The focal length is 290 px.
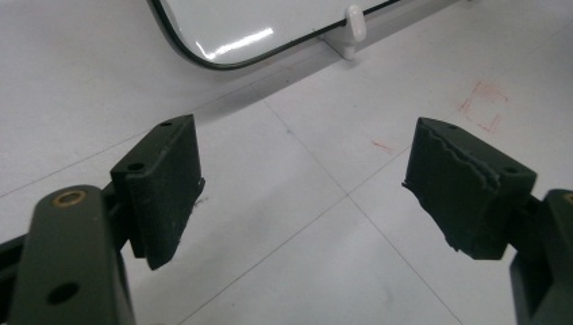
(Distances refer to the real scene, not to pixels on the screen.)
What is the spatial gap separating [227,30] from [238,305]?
0.428 feet

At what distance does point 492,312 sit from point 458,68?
0.570 ft

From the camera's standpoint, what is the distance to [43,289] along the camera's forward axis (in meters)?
0.048

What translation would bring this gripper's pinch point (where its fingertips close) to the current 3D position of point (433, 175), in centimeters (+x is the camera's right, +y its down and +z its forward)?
(4.2, 0.9, -1.5)

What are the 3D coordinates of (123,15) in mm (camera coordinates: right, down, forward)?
(-114, -102, 203)

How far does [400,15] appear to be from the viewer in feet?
0.821

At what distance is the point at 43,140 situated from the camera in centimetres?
15.0

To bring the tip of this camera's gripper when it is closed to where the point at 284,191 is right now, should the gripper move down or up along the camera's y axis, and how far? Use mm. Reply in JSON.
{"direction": "down", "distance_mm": 20}

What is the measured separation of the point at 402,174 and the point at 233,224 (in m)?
0.101

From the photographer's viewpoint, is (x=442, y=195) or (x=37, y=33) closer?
(x=442, y=195)

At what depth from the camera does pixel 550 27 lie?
28.0cm

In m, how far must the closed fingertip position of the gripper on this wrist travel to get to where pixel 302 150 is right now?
0.062

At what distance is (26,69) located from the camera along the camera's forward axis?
0.555ft

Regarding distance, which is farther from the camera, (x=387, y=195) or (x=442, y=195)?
(x=387, y=195)

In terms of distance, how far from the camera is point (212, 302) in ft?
0.408

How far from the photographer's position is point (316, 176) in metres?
0.162

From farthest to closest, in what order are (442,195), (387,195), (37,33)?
1. (37,33)
2. (387,195)
3. (442,195)

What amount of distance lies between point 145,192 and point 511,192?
0.090 meters

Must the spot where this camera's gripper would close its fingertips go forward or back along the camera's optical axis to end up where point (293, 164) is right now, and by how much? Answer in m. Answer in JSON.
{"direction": "forward", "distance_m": 0.056}

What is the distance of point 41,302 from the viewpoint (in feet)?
0.153

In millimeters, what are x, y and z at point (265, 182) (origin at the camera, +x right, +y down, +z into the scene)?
(-11, 10, 156)

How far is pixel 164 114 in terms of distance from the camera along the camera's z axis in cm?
16.8

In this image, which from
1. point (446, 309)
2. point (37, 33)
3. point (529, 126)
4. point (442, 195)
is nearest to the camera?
point (442, 195)

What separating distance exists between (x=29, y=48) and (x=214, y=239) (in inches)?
6.54

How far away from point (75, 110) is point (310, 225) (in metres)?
0.143

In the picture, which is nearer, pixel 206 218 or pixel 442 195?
pixel 442 195

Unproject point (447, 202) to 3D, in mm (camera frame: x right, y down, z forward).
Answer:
(48, 12, 87)
